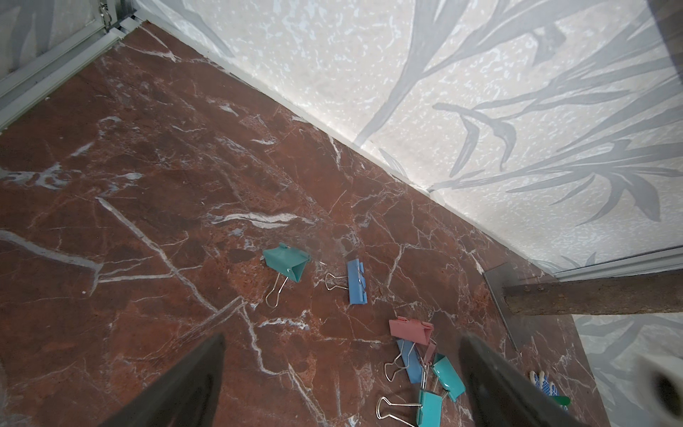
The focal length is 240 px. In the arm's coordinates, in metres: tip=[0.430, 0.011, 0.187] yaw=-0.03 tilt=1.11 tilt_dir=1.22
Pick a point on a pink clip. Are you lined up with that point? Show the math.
Pink clip: at (409, 328)
Where the gripper would land if lowered vertically: (239, 359)
Offset right in the image ≈ 0.192 m
Offset up in the image ≈ 0.033 m
Image right, in the arm's axes = (cos(yaw), sin(yaw)) = (cos(-0.03), sin(-0.03)) = (1.000, -0.030)
Image up, in the arm's axes = (-sin(yaw), cos(yaw)) = (0.030, 1.000)
Move = offset right × image right + offset up × image up = 0.192 × (1.000, -0.030) + 0.033 × (0.030, 1.000) = (0.193, 0.027) m
Target = tip + move = (0.430, 0.011) + (0.193, 0.027) = (0.623, 0.038) m
Distance to move = √(0.193² + 0.027²) = 0.195 m
Lined up (within 0.02 m)? 0.195 ≥ 0.02, so no
